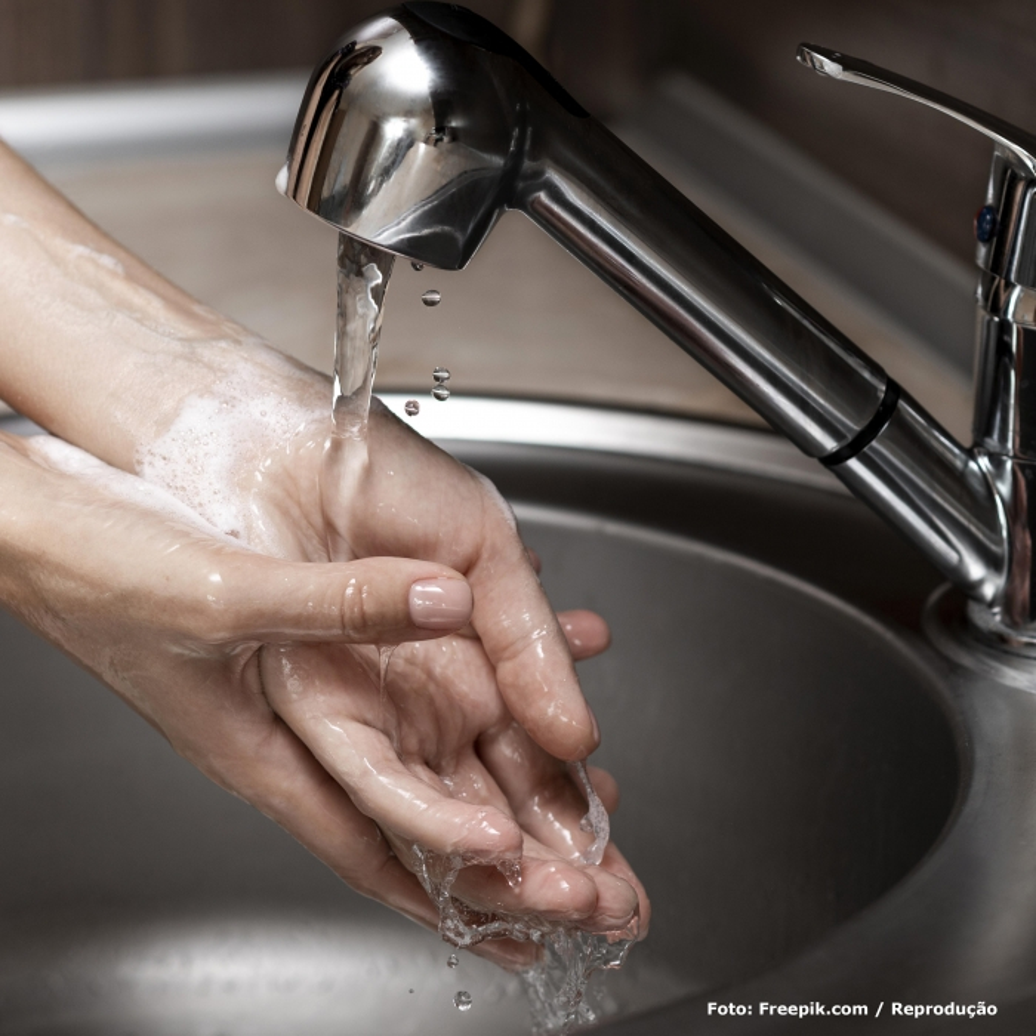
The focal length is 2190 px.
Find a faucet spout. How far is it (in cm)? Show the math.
Pixel: (651, 244)
Endpoints: (332, 55), (1007, 535)
Span in the image = √((1007 − 332)² + (535 − 55)²) = 828 px
Physical span ≈ 22.8 cm
Depth = focal length × physical span ÷ span in the image = 2190 × 22.8 ÷ 828 = 60.3 cm
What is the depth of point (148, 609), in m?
0.618
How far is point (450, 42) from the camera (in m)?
0.577
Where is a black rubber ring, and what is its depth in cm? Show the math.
Pixel: (868, 428)
Endpoints: (833, 466), (899, 387)
Span in the image = √((899 − 833)² + (466 − 387)²) = 103 px
Physical span ≈ 3.1 cm
Depth = focal length × physical span ÷ span in the image = 2190 × 3.1 ÷ 103 = 65.9 cm
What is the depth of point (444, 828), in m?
0.610
